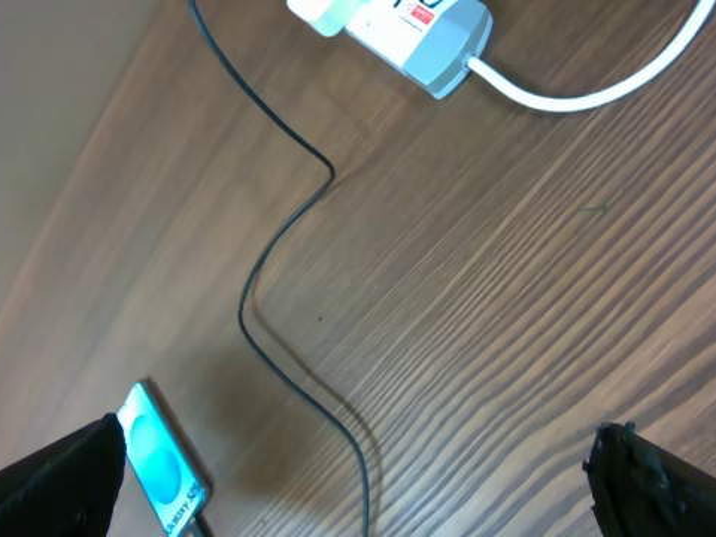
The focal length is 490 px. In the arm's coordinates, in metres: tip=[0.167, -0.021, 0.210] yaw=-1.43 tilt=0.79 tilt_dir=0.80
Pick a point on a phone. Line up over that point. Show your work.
Phone: at (164, 464)
Where the gripper would land: (559, 381)
Gap right in the image ≈ -0.351 m
Gap up in the image ≈ -0.090 m
Image right, in the arm's axes = (cos(yaw), sin(yaw)) = (cos(-1.43), sin(-1.43)) = (0.140, -0.990)
Image up, in the arm's axes = (-sin(yaw), cos(yaw)) = (0.990, 0.140)
Move = gap right × image right + gap up × image up = -0.351 × (0.140, -0.990) + (-0.090) × (0.990, 0.140) = (-0.138, 0.335) m
New position = tip + move = (0.167, -0.021) + (-0.138, 0.335) = (0.029, 0.314) m
Distance to move = √((-0.138)² + 0.335²) = 0.362 m
Lined up to begin with (within 0.02 m)? 0.362 ≥ 0.02, so no
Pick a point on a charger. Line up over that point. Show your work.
Charger: at (427, 35)
Where the gripper would land: (559, 381)
Gap right in the image ≈ -0.069 m
Gap up in the image ≈ 0.236 m
Image right, in the arm's axes = (cos(yaw), sin(yaw)) = (cos(-1.43), sin(-1.43)) = (0.140, -0.990)
Image up, in the arm's axes = (-sin(yaw), cos(yaw)) = (0.990, 0.140)
Move = gap right × image right + gap up × image up = -0.069 × (0.140, -0.990) + 0.236 × (0.990, 0.140) = (0.224, 0.101) m
New position = tip + move = (0.167, -0.021) + (0.224, 0.101) = (0.391, 0.080) m
Distance to move = √(0.224² + 0.101²) = 0.246 m
Lined up to begin with (within 0.02 m)? 0.246 ≥ 0.02, so no
